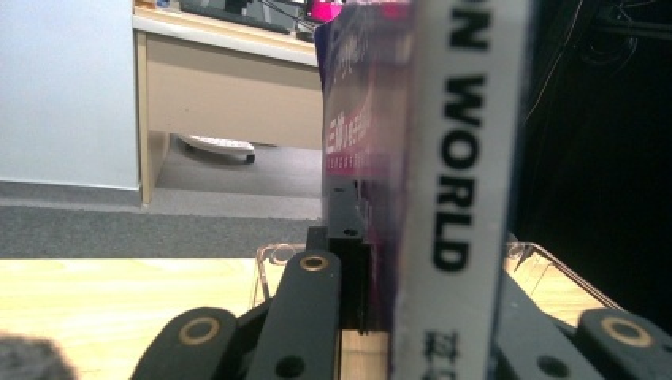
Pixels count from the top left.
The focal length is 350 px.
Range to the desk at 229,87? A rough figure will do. Roughly 4 ft from the viewpoint.
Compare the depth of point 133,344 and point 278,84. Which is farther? Point 278,84 lies farther out.
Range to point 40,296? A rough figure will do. About 1 ft.
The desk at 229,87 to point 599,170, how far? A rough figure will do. Around 4 ft, point to point.
